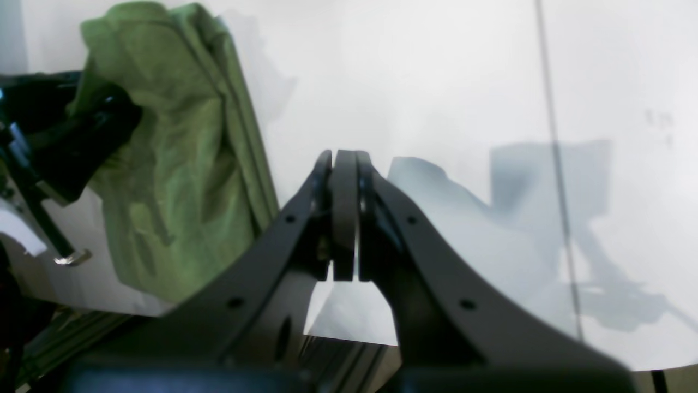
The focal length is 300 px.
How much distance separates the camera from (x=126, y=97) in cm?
22.5

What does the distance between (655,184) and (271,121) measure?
193 millimetres

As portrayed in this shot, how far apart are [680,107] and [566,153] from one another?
0.04 meters

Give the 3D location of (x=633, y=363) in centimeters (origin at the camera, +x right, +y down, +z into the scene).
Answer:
(13.9, 8.2, 14.4)

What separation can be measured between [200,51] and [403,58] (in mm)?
133

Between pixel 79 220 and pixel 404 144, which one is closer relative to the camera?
pixel 404 144

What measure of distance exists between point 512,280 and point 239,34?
210mm

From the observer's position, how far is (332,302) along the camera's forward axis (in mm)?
225

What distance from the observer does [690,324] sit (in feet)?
0.42

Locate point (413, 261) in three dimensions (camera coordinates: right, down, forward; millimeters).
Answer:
(15, 15, 68)

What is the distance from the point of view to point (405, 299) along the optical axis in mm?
74

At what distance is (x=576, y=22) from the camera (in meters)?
0.11

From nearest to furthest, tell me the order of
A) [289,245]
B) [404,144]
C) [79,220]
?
[289,245]
[404,144]
[79,220]

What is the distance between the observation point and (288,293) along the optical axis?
2.73 inches

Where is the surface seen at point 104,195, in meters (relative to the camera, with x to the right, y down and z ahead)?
(-0.262, -0.002, 0.318)

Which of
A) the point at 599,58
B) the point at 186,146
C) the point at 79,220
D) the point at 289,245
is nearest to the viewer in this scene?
the point at 289,245

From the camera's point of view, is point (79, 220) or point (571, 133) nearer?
point (571, 133)

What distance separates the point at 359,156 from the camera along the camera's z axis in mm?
110

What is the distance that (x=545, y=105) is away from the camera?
0.12 m

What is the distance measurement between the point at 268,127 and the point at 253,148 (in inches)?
0.72

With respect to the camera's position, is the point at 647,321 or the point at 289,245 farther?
the point at 647,321

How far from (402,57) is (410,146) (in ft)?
0.14

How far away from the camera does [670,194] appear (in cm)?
11.6
